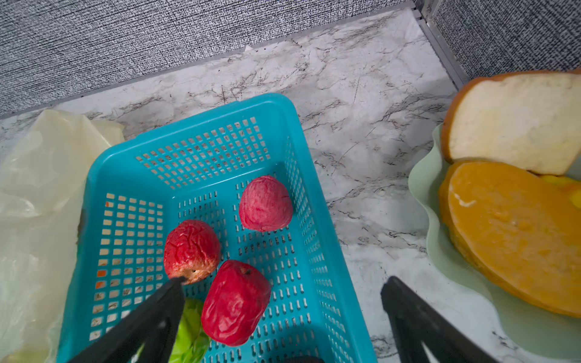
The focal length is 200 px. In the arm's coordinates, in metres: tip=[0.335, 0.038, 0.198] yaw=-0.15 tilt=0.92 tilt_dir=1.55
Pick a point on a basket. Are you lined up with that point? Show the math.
Basket: pixel (201, 124)
Going straight down, the gripper lands at: (308, 285)
Error right in the image: about -0.117 m
Error up in the image: about 0.165 m
Image right, in the arm's axes = (cos(yaw), sin(yaw)) = (cos(-0.15), sin(-0.15)) = (0.989, -0.149)
Image up, in the arm's axes = (-sin(yaw), cos(yaw)) = (0.149, 0.989)
Move = error right * image right + error up * image up = -0.117 * (0.989, -0.149) + 0.165 * (0.149, 0.989) = (-0.091, 0.181) m
Target = tip + move = (0.335, 0.038) + (-0.091, 0.181) = (0.244, 0.219) m
Distance to move = sqrt((-0.091)^2 + 0.181^2) = 0.203 m
Lined up (within 0.02 m)? 0.203 >= 0.02, so no
